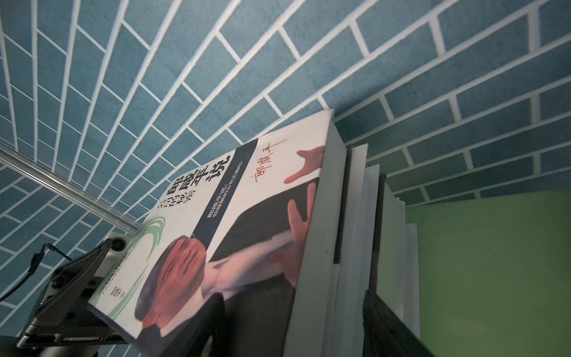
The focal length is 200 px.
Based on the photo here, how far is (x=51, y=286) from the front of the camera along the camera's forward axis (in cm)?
19.4

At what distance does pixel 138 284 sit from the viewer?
16.3cm

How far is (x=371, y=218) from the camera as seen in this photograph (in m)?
0.147

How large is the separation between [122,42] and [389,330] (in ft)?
1.294

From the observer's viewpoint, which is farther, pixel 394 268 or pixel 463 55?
pixel 463 55

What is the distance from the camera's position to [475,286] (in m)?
0.163

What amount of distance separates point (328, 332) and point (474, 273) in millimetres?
154

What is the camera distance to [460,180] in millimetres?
300

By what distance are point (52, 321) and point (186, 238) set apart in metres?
0.153

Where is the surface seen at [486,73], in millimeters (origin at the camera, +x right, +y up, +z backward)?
(203, 111, -209)

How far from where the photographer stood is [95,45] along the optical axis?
0.279m

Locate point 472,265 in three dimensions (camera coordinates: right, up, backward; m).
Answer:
(0.155, -0.063, -0.172)

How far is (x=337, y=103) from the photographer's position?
0.867 ft

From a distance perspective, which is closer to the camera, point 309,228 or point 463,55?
point 309,228

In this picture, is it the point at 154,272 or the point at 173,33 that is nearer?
the point at 154,272

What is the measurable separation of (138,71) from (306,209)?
0.338 m

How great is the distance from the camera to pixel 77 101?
36.2 cm

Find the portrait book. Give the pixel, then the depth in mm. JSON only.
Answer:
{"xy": [247, 216], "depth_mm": 132}
